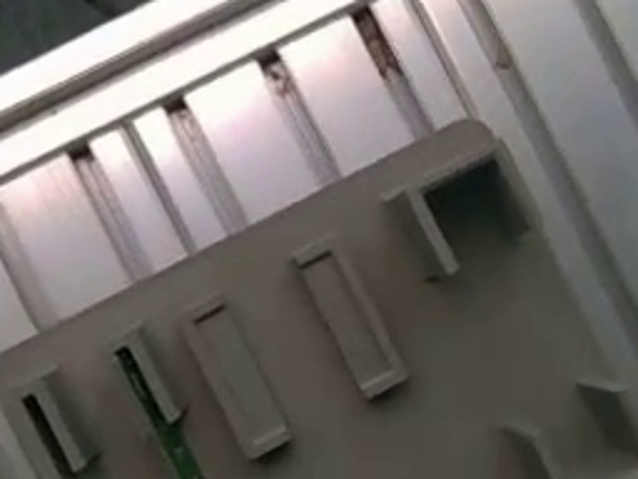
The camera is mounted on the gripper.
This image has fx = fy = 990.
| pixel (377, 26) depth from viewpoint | 15.1 inches |
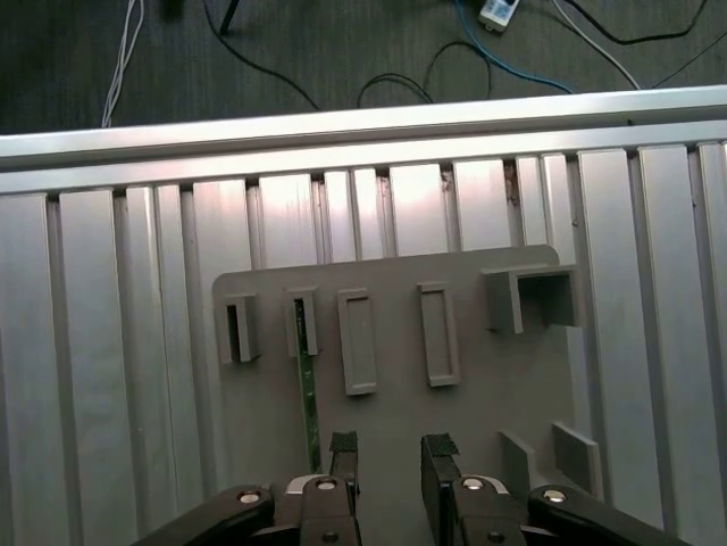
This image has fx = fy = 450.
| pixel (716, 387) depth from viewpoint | 11.0 inches |
